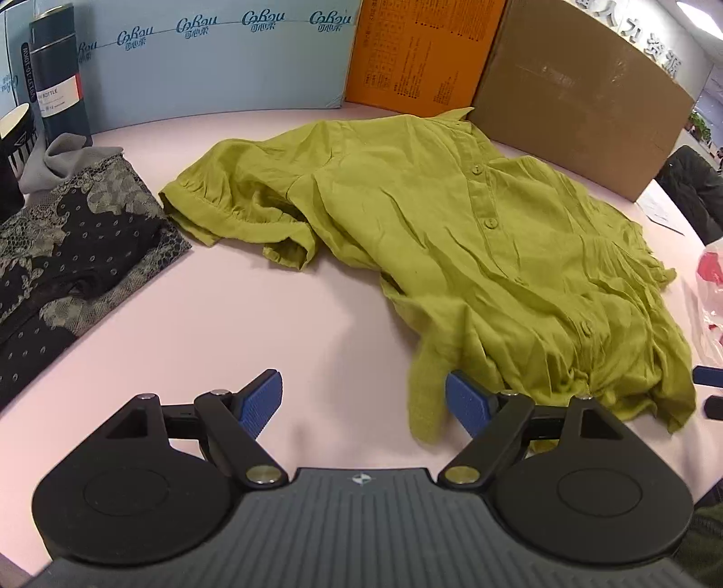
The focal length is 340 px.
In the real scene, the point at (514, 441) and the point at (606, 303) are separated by 266 millimeters, point to point.
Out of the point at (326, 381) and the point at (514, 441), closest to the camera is the point at (514, 441).
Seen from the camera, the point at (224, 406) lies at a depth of 89 millimeters.
